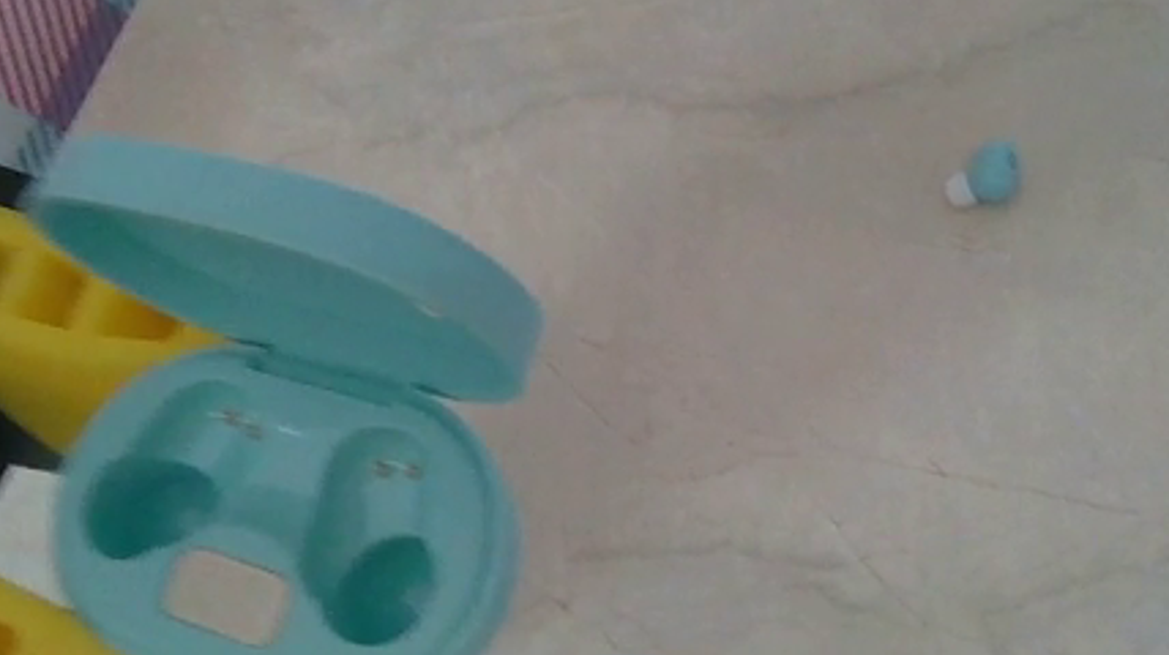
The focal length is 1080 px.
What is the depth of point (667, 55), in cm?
46.0
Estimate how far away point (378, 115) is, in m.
0.522
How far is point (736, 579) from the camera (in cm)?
38.3
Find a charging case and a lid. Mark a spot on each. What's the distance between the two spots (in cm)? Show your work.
Charging case: at (293, 530), depth: about 12.5 cm
Lid: at (413, 331), depth: about 11.6 cm
Gap in the image plane: about 2.8 cm
Depth gap = 12.5 - 11.6 = 0.9 cm
Straight-line distance = sqrt(gap in the image plane^2 + depth gap^2) = sqrt(2.8^2 + 0.9^2) = 2.9 cm
